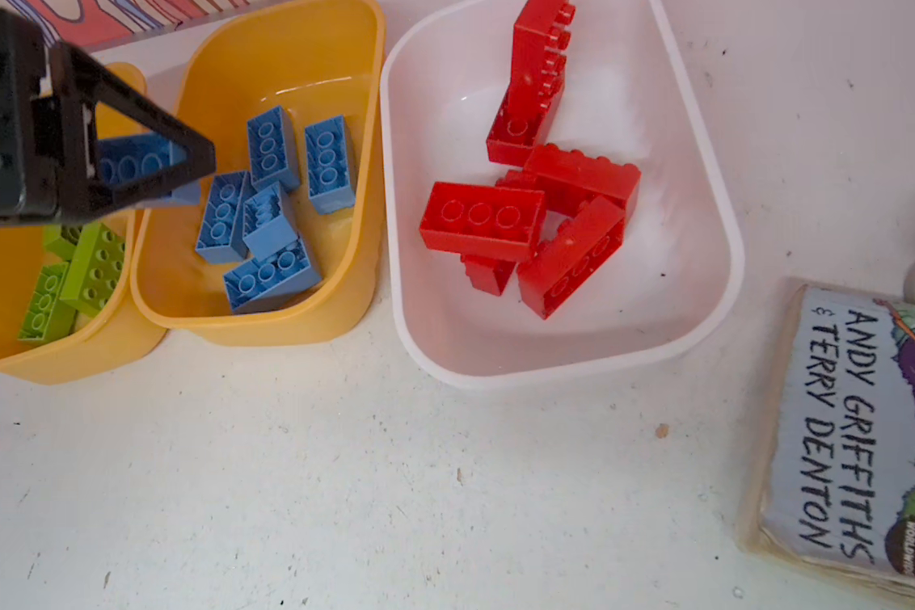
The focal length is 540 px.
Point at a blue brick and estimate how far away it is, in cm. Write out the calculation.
Position in the image: (331, 165)
Edges: (326, 119), (333, 212)
Size in the image = √((333 − 326)² + (212 − 119)²) = 93 px
Real size ≈ 7.1 cm
Depth = focal length × real size / size in the image = 540 × 7.1 / 93 = 41.2 cm
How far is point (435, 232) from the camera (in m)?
0.303
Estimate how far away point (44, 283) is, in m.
0.452
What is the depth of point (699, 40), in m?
0.358
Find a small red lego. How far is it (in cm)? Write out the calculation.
Position in the image: (487, 221)
Edges: (479, 256), (485, 187)
Size in the image = √((485 − 479)² + (256 − 187)²) = 69 px
Real size ≈ 3.7 cm
Depth = focal length × real size / size in the image = 540 × 3.7 / 69 = 29.0 cm
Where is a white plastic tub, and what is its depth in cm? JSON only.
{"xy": [659, 296], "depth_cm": 30.8}
